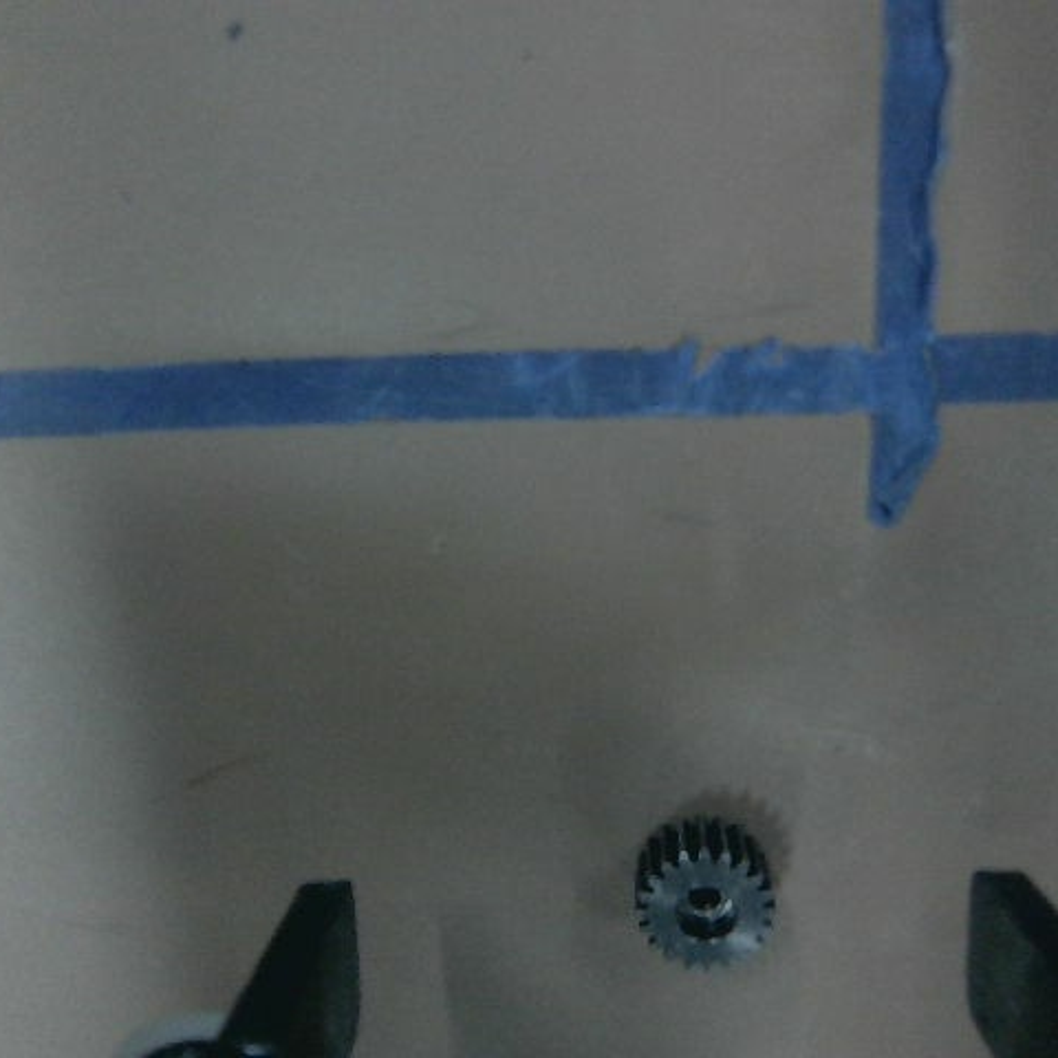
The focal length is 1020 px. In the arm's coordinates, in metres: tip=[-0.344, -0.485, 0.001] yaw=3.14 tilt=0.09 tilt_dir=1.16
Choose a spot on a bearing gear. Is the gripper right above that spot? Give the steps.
Bearing gear: at (706, 902)
Going straight down, the gripper lands at: (655, 895)
Gap right in the image ≈ 0.008 m
Gap up in the image ≈ -0.003 m
Image right, in the arm's axes = (cos(yaw), sin(yaw)) = (cos(3.14), sin(3.14)) = (-1.000, 0.002)
Image up, in the arm's axes = (-sin(yaw), cos(yaw)) = (-0.002, -1.000)
Move = gap right · image right + gap up · image up = 0.008 · (-1.000, 0.002) + (-0.003) · (-0.002, -1.000) = (-0.008, 0.003) m
Target = tip + move = (-0.344, -0.485) + (-0.008, 0.003) = (-0.352, -0.482) m
Length of the move = √((-0.008)² + 0.003²) = 0.009 m
Lined up (within 0.02 m)? 0.009 < 0.02, so yes
